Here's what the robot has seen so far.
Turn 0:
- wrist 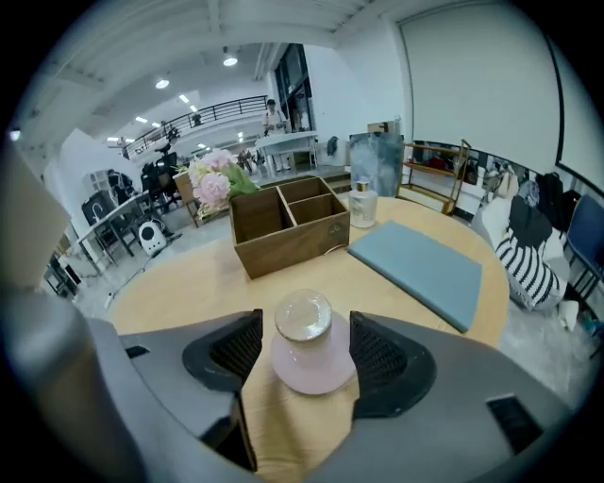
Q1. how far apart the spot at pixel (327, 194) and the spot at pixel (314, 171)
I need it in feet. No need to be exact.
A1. 9

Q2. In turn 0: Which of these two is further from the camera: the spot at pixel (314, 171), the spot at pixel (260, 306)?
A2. spot at pixel (314, 171)

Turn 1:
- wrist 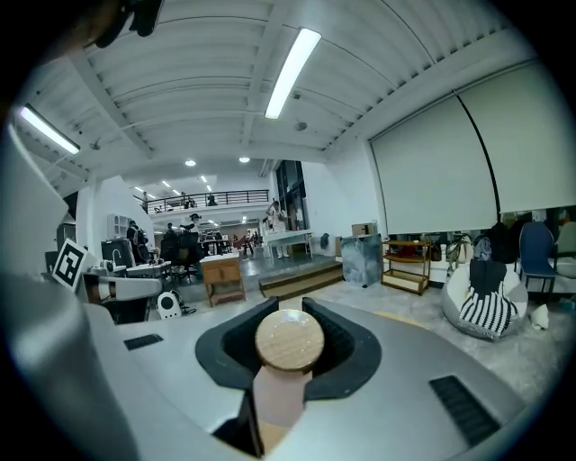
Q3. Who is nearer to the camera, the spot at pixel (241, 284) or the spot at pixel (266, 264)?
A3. spot at pixel (241, 284)

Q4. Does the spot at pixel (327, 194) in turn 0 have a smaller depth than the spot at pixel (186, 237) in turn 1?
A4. Yes.

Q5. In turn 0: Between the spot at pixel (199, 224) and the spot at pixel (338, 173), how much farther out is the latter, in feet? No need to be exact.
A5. 2

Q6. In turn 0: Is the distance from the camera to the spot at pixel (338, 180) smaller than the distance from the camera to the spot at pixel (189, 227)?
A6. No.

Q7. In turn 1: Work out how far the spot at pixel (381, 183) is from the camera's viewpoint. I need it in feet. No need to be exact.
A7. 7

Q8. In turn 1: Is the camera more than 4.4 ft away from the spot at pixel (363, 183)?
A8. Yes.

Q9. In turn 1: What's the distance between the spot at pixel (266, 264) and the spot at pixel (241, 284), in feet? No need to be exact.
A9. 4

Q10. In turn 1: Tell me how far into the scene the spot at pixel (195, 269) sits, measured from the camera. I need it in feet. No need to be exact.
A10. 8

